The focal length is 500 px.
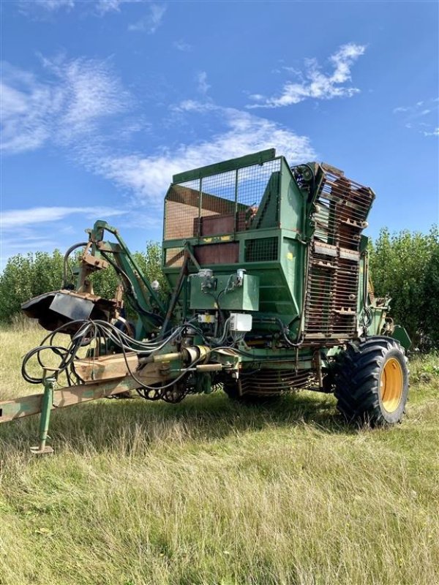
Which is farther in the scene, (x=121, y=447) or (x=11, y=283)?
(x=11, y=283)

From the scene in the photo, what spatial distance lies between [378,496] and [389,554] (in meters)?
0.89

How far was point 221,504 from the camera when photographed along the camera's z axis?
11.9ft

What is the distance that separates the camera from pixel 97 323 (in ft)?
15.1

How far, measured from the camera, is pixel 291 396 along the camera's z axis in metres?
8.26

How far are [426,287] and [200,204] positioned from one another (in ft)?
29.3

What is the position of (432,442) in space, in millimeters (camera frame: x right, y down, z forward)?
(2283, 1615, 5406)

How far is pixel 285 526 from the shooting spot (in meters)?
3.33

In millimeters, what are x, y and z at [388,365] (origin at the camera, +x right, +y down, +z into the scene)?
(2279, 984, 6801)

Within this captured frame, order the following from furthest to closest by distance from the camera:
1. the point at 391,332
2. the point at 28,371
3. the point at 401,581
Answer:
1. the point at 28,371
2. the point at 391,332
3. the point at 401,581

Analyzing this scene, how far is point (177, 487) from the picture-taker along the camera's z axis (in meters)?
3.96

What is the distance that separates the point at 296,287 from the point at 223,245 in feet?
3.37

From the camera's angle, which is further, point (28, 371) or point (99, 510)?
point (28, 371)

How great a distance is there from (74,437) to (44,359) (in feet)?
21.2

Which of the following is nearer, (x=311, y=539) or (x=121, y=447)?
(x=311, y=539)

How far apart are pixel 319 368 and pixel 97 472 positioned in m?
3.12

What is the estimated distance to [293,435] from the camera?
18.8 ft

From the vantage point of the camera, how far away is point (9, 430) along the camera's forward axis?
561 centimetres

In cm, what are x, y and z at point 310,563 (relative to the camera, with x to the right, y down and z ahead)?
(52, 156, 289)

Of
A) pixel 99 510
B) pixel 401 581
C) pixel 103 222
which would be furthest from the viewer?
pixel 103 222

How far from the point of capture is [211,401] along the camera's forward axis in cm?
791

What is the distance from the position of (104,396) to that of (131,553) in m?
1.75

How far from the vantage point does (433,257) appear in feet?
43.0
